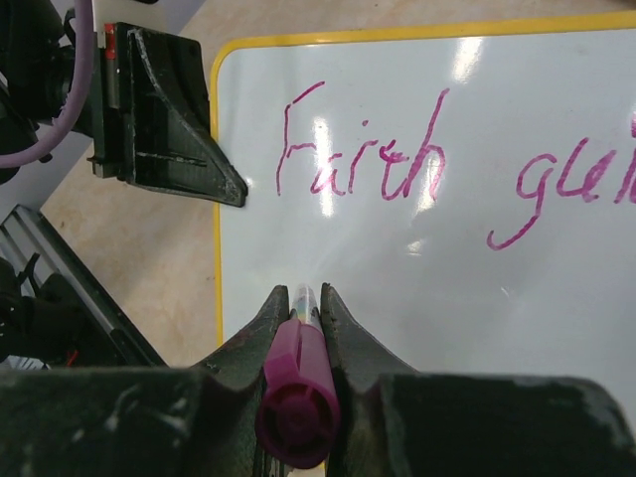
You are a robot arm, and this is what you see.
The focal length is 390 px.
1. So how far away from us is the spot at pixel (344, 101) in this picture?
The z-distance from the camera to the spot at pixel (344, 101) is 20.4 centimetres.
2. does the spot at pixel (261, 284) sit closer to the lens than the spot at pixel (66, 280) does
yes
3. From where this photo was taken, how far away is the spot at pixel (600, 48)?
In camera coordinates, the spot at pixel (600, 48) has a depth of 14.5 centimetres.
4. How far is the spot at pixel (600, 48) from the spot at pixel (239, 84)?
Straight-line distance, the spot at pixel (600, 48) to the spot at pixel (239, 84): 18.1 centimetres.
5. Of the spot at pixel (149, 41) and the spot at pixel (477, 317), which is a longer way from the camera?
Given the spot at pixel (149, 41) and the spot at pixel (477, 317), the farther one from the lens is the spot at pixel (149, 41).
